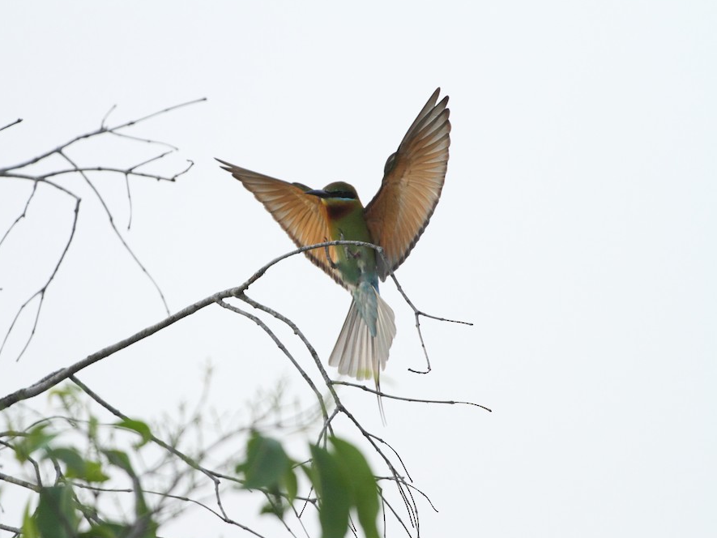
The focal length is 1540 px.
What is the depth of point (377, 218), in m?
1.407
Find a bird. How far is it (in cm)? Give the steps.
Location: (363, 225)
Edge pixels: (331, 365), (433, 91)
Size in the image = √((433 - 331)² + (365 - 91)²) = 292 px
Actual size ≈ 26.0 cm
Depth = focal length × actual size / size in the image = 1540 × 26.0 / 292 = 137.1 cm
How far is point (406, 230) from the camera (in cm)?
137.2
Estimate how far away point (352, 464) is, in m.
0.706
